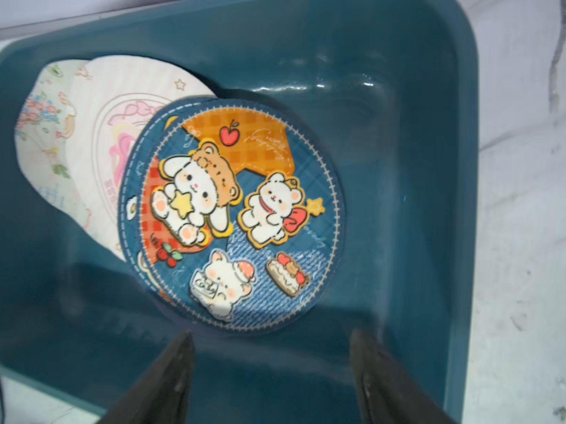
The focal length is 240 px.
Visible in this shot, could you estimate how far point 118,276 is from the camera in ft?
0.78

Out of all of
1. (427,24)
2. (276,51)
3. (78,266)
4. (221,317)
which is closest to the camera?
(427,24)

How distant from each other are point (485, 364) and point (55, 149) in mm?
391

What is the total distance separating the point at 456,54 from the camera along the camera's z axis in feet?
0.35

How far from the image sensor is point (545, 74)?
158mm

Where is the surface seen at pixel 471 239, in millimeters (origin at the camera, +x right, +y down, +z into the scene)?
(81, 11, 107)

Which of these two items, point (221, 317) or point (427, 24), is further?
point (221, 317)

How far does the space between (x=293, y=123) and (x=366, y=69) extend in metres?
0.06

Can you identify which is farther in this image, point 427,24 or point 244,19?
point 244,19

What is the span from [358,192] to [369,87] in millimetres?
72

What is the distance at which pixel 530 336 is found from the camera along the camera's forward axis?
0.16 metres

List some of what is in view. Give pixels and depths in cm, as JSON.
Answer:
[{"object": "navy coaster", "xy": [232, 216], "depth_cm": 19.1}]

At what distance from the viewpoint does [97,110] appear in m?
0.20

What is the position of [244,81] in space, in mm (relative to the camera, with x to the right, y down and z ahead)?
(-33, -103, 198)

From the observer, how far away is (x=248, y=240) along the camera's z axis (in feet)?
0.62

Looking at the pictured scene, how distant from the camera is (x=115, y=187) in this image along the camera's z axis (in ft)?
0.71

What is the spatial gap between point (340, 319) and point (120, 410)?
0.509 ft

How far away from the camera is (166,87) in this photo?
0.622 ft
